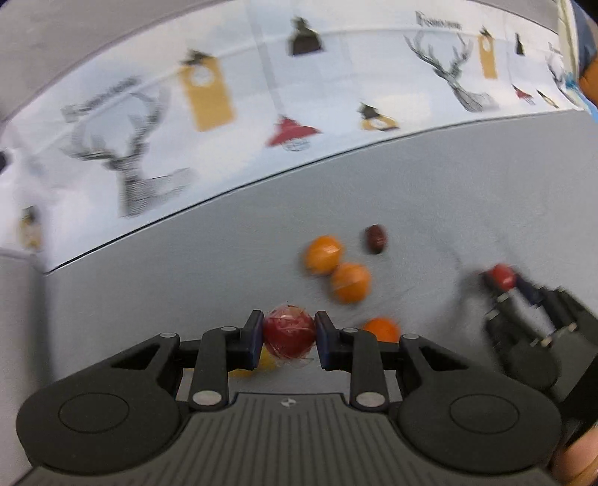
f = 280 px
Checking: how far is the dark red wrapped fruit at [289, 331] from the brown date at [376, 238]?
approx. 180 millimeters
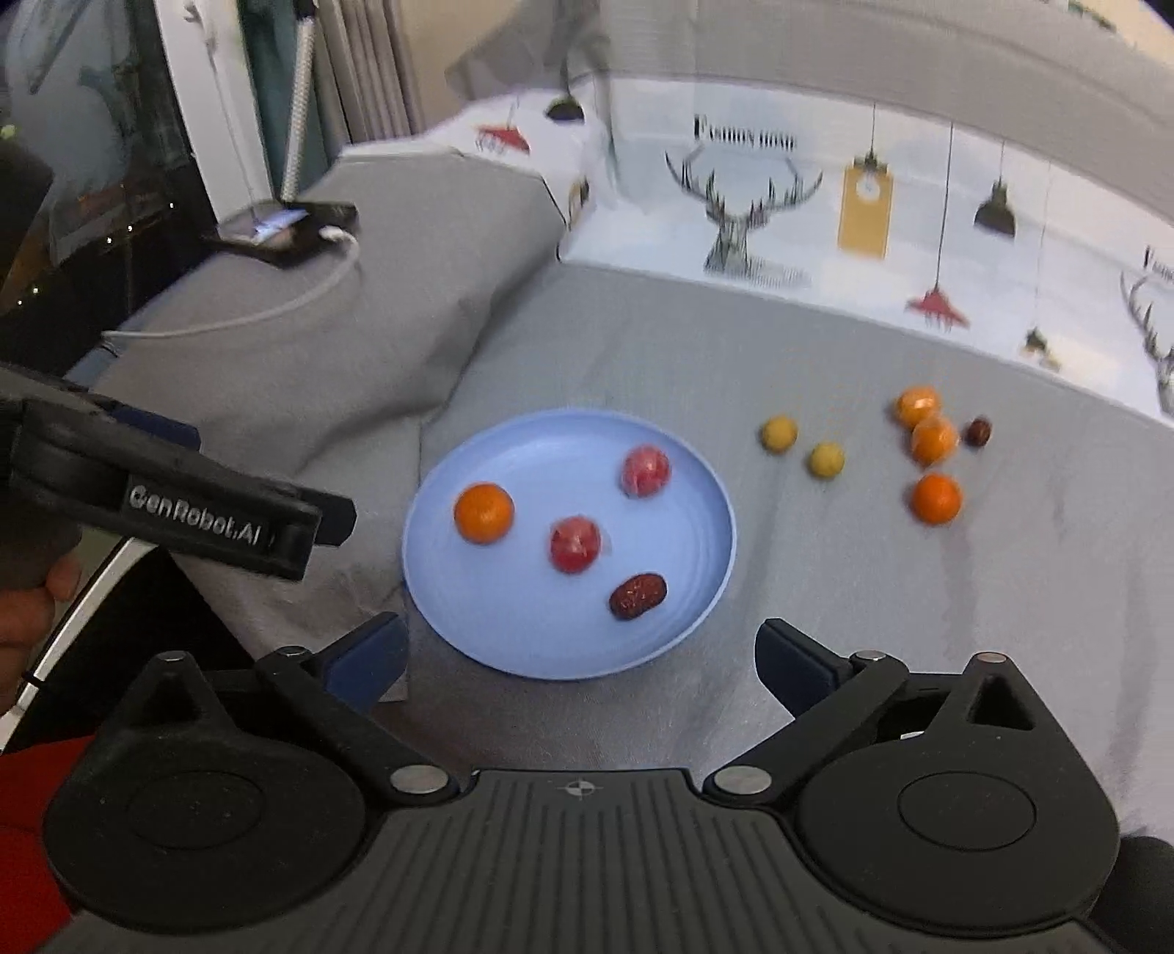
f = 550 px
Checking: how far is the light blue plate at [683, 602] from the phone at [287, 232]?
approx. 377 millimeters
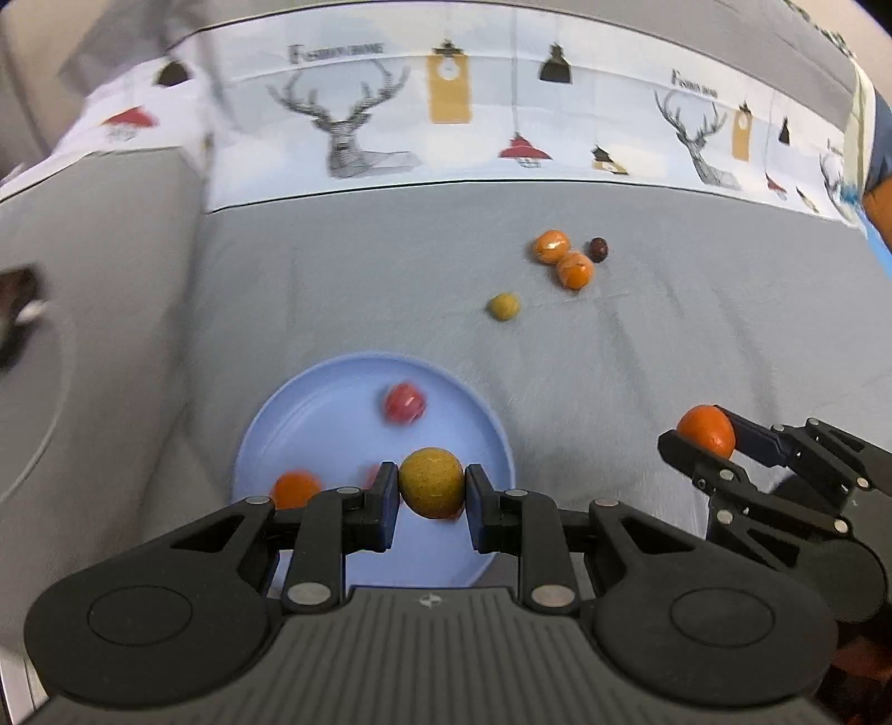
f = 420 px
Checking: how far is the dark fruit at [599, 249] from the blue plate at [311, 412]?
approx. 344 millimeters
